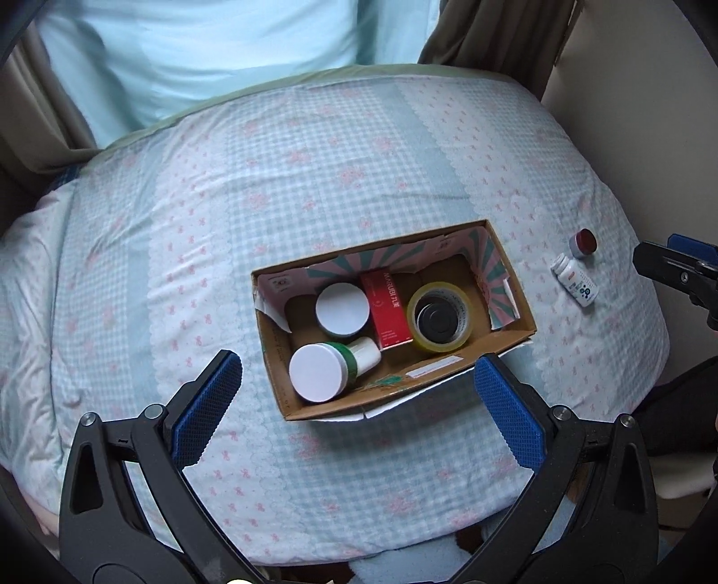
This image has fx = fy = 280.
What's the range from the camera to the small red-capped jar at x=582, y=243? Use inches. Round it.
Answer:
16 inches
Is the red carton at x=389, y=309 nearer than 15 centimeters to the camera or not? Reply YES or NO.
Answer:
NO
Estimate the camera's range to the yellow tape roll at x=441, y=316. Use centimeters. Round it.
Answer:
35 centimeters
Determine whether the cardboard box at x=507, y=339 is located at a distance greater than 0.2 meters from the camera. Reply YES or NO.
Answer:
YES
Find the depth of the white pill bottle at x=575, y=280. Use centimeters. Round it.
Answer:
38 centimeters
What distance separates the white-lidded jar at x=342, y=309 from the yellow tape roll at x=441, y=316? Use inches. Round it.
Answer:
5 inches
